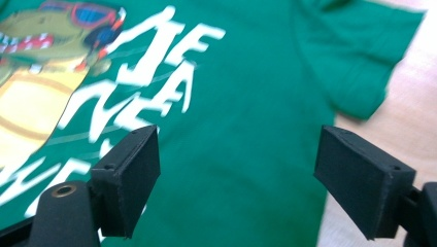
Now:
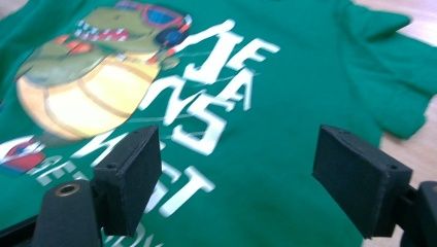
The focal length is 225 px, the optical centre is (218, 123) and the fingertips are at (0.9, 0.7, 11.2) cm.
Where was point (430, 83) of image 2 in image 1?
[391, 51]
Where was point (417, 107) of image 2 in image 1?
[378, 81]
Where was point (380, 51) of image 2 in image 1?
[337, 21]
